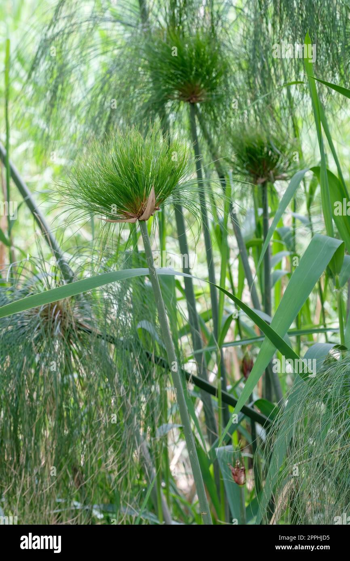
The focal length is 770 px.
What's the distance to the tall green stem seen at x=193, y=315 from the camera position?
A. 1.78 m
B. 0.43 m
C. 0.21 m
D. 0.88 m
Answer: A.
which one closer to camera, the green grass clump seen at x=127, y=174 or the broad strap-shaped leaf seen at x=321, y=145?
A. the broad strap-shaped leaf
B. the green grass clump
Answer: B.
